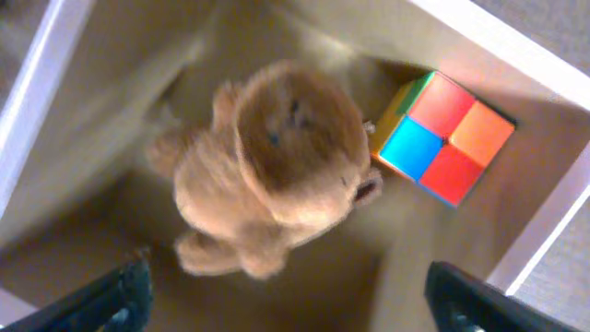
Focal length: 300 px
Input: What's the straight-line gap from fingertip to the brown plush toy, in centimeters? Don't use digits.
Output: five centimetres
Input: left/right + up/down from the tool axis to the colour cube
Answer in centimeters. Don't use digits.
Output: seven centimetres to the right, two centimetres up
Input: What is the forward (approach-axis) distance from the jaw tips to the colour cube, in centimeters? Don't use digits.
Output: seven centimetres
